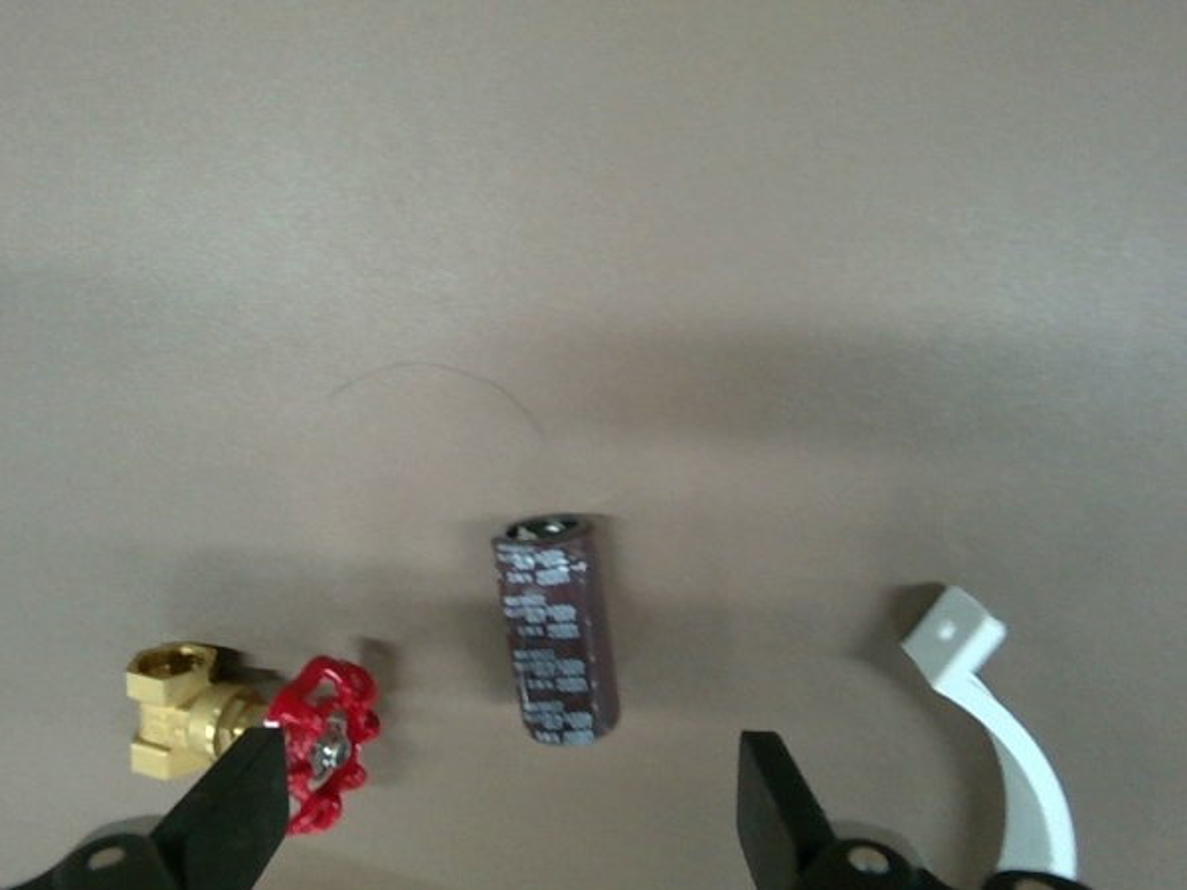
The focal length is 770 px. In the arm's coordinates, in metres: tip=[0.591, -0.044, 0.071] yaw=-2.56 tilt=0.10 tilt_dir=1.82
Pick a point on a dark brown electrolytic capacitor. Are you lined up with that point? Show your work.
Dark brown electrolytic capacitor: at (543, 554)
Spot straight below the gripper: (529, 669)
Gap right in the picture ≈ 0.005 m
Gap up in the picture ≈ 0.035 m
Picture right, in the arm's axes = (cos(yaw), sin(yaw)) = (cos(-2.56), sin(-2.56)) = (-0.836, -0.549)
Picture up, in the arm's axes = (-sin(yaw), cos(yaw)) = (0.549, -0.836)
Move = gap right × picture right + gap up × picture up = 0.005 × (-0.836, -0.549) + 0.035 × (0.549, -0.836) = (0.015, -0.032) m
Goal = tip + move = (0.591, -0.044) + (0.015, -0.032) = (0.606, -0.076) m
Length of the move = √(0.015² + (-0.032)²) = 0.035 m
Lined up (within 0.02 m)? 0.035 ≥ 0.02, so no
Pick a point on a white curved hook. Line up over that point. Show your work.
White curved hook: at (960, 633)
Spot straight below the gripper: (529, 669)
Gap right in the picture ≈ 0.122 m
Gap up in the picture ≈ 0.009 m
Picture right, in the arm's axes = (cos(yaw), sin(yaw)) = (cos(-2.56), sin(-2.56)) = (-0.836, -0.549)
Picture up, in the arm's axes = (-sin(yaw), cos(yaw)) = (0.549, -0.836)
Move = gap right × picture right + gap up × picture up = 0.122 × (-0.836, -0.549) + 0.009 × (0.549, -0.836) = (-0.097, -0.075) m
Goal = tip + move = (0.591, -0.044) + (-0.097, -0.075) = (0.494, -0.119) m
Length of the move = √((-0.097)² + (-0.075)²) = 0.123 m
Lined up before the move (within 0.02 m)? 0.123 ≥ 0.02, so no
